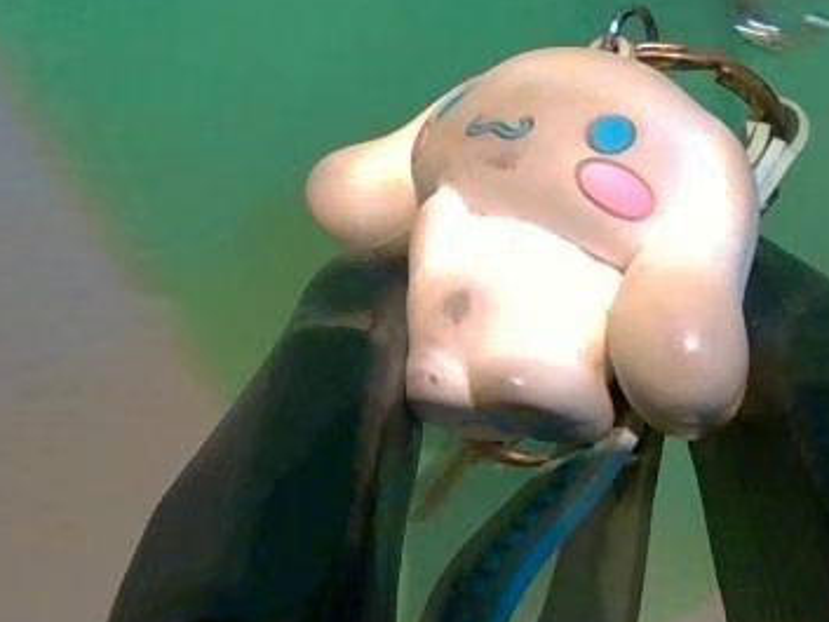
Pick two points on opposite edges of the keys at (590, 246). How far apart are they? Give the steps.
Actual span ≈ 3.7 cm
Endpoints: (517, 55), (661, 432)
Span in pixels = √((661 − 517)² + (432 − 55)²) = 404 px
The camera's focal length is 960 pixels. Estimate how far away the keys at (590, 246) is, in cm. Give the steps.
Depth = focal length × actual span / span in pixels = 960 × 3.7 / 404 = 8.8 cm
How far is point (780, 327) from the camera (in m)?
0.078
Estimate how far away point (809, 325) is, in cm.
7.7
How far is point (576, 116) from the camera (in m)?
0.084
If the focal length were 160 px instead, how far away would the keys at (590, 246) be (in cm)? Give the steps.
Depth = focal length × actual span / span in pixels = 160 × 3.7 / 404 = 1.5 cm
